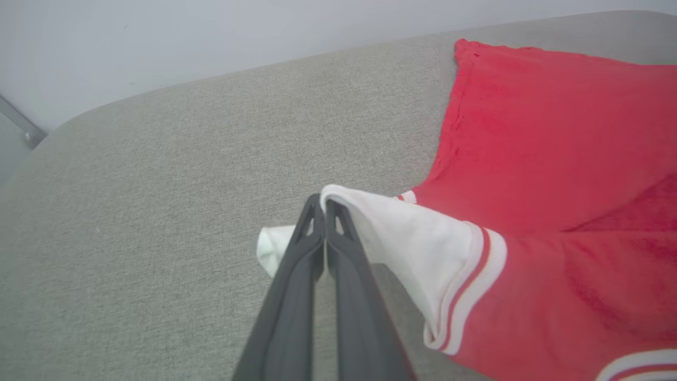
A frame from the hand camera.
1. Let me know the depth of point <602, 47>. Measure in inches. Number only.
12.8
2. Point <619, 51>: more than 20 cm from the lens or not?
Yes.
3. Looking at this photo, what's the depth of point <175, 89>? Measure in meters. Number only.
0.379
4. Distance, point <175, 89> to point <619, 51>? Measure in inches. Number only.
24.2
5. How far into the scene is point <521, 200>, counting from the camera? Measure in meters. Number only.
0.188
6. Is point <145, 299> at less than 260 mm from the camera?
Yes.
